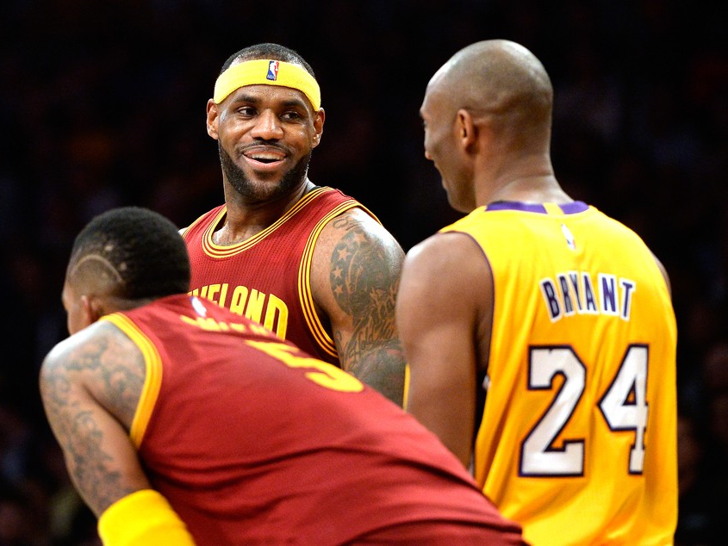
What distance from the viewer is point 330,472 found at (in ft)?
15.8

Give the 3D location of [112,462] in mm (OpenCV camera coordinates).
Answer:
(-517, 389, 4858)

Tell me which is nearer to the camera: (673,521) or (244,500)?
(244,500)

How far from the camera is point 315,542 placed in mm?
4719

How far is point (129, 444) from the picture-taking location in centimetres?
494

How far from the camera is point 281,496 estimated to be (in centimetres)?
480

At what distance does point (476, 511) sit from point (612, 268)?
1.02m

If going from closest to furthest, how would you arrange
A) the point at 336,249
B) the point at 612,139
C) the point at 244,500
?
the point at 244,500 < the point at 336,249 < the point at 612,139

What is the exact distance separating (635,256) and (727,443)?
556 cm

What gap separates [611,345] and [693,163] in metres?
8.75

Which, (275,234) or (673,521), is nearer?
(673,521)

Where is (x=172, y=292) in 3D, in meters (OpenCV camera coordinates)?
(-0.45, 0.05, 5.53)

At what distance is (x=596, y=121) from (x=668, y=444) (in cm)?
874

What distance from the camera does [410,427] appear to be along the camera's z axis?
16.7 ft

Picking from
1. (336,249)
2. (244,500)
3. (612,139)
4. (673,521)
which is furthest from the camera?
(612,139)

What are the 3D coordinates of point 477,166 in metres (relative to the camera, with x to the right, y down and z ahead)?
(0.29, -0.27, 5.95)

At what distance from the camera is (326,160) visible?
15.0 metres

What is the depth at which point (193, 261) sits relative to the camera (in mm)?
8671

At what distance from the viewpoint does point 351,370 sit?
7.62 metres

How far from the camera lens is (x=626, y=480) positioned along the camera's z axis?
5.51 meters

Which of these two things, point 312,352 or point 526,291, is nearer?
point 526,291

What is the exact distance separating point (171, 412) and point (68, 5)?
44.1 feet

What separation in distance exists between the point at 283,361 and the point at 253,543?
0.49 meters
